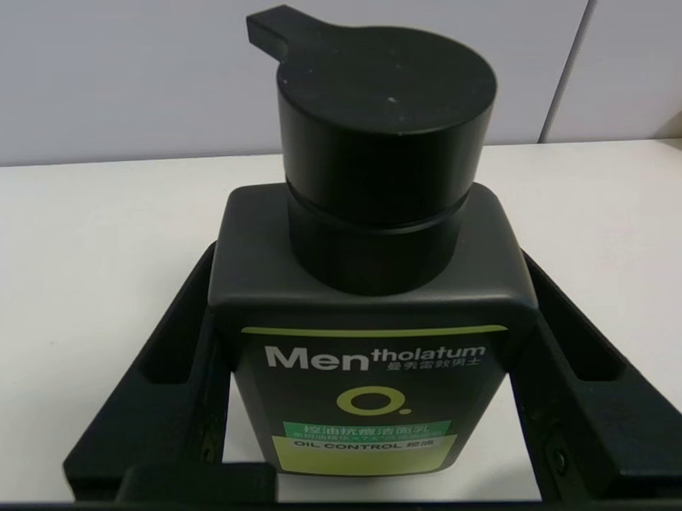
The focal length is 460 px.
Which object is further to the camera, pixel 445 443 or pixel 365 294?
pixel 445 443

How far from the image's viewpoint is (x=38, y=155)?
0.284m

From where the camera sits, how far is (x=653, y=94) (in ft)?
0.873

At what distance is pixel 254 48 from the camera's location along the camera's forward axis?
0.787 ft

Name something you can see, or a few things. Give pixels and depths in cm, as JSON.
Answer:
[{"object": "black Mentholatum face-wash bottle", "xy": [368, 341], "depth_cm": 9.0}]

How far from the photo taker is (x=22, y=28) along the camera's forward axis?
226 millimetres

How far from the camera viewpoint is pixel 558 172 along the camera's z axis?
0.872 ft

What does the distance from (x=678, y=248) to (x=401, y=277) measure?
208 millimetres

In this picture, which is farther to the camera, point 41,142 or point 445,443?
point 41,142

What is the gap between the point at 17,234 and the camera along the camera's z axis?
0.238 meters

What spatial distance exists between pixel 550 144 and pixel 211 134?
208mm

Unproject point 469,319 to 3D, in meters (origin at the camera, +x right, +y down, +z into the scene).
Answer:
(0.024, 0.012, 0.087)

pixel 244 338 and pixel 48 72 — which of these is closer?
pixel 244 338

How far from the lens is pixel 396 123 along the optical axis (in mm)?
63

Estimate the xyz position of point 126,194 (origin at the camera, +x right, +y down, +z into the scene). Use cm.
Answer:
(-12.5, -3.5, 25.9)

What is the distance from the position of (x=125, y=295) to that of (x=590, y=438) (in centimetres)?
19.5

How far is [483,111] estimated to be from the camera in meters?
0.066

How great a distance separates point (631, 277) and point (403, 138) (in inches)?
7.77
